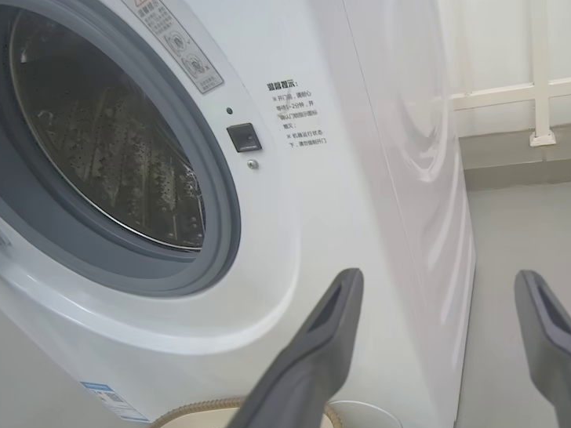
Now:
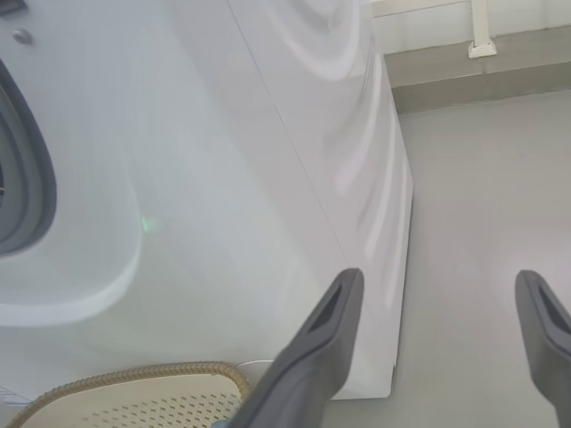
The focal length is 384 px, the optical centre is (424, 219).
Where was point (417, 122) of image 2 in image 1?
[481, 200]
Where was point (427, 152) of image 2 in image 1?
[489, 228]
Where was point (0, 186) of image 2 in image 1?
[199, 247]
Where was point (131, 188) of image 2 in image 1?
[298, 261]
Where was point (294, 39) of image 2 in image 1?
[410, 160]
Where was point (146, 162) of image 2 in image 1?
[314, 246]
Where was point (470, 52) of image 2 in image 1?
[532, 141]
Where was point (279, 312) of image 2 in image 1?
[376, 361]
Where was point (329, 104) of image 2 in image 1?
[426, 202]
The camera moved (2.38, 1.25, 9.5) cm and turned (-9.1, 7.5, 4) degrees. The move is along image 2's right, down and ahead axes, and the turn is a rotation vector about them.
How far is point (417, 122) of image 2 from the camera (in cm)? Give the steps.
In image 1: (481, 200)
Lens distortion: small
With the camera's turn undone = (481, 200) rotated by (9.1, -7.5, -4) degrees = (427, 136)
Parallax in y = 136 - 122 = 14 px
Pixels from centre = 136 - 219 = -83 px
Depth = (focal length * move down - pixels from centre * move ahead) / parallax = (384 * 1.25 - (-83) * 9.5) / 14 = (480 - (-788.5)) / 14 = 1268.5 / 14 = 90.6 cm
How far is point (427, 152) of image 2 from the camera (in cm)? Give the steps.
In image 1: (489, 228)
Lens distortion: small
With the camera's turn undone = (489, 228) rotated by (9.1, -7.5, -4) degrees = (437, 164)
Parallax in y = 164 - 152 = 12 px
Pixels from centre = 164 - 219 = -55 px
Depth = (focal length * move down - pixels from centre * move ahead) / parallax = (384 * 1.25 - (-55) * 9.5) / 12 = (480 - (-522.5)) / 12 = 1002.5 / 12 = 83.5 cm
